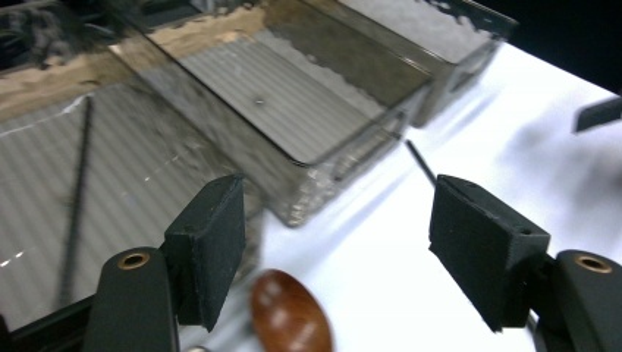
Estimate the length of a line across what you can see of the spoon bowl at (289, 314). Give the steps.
Actual size ≈ 4.4 cm
Edges: (251, 310), (323, 310)
Apparent size = 323 − 251 = 72 px
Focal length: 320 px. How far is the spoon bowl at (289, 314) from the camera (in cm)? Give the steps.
Distance = focal length × actual size ÷ apparent size = 320 × 4.4 ÷ 72 = 19.6 cm
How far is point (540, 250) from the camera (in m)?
0.067
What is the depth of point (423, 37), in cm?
42.9
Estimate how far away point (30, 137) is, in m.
0.260
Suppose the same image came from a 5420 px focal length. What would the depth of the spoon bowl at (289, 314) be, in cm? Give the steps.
Distance = focal length × actual size ÷ apparent size = 5420 × 4.4 ÷ 72 = 331.2 cm
